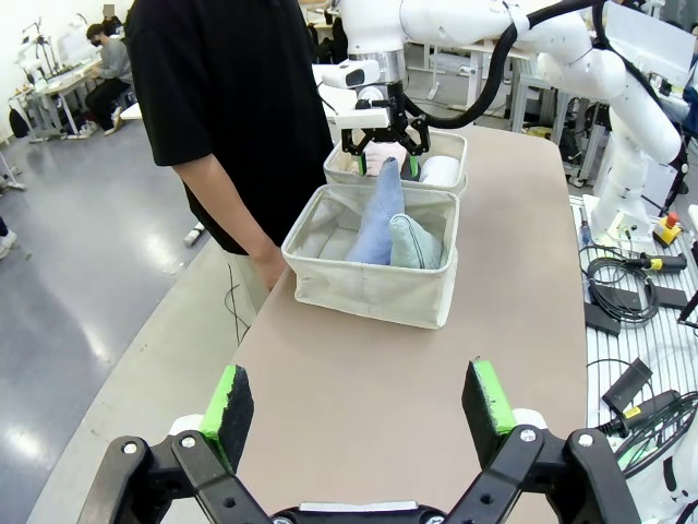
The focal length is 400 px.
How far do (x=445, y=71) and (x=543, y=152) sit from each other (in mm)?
3229

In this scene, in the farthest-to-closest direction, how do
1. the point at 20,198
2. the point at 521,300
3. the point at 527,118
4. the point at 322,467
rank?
the point at 20,198
the point at 527,118
the point at 521,300
the point at 322,467

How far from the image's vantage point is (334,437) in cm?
54.5

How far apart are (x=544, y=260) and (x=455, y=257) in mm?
202

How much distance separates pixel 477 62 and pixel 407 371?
2270 millimetres

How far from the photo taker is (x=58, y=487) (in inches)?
47.00

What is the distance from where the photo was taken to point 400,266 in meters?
0.60

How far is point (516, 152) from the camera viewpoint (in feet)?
3.46

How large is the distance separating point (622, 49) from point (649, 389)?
6.737 ft

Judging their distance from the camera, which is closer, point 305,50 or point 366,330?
point 366,330

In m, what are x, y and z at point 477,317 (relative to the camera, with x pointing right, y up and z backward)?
(0.232, -0.092, -0.676)

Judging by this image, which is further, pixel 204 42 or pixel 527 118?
pixel 527 118

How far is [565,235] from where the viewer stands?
0.81 m

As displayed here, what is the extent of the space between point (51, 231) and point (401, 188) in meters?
2.95

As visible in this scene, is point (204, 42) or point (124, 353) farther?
point (124, 353)

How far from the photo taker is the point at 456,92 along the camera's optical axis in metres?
3.57

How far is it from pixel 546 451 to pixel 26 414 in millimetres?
2282

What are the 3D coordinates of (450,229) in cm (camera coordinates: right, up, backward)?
(17.8, 6.1, -65.8)

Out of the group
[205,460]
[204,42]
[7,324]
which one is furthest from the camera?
[7,324]

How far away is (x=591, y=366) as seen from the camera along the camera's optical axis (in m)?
0.73

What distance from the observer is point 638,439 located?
0.57 meters

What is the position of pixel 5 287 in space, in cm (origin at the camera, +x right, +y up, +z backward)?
(-246.8, -15.9, -209.0)

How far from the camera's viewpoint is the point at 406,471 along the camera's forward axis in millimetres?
501
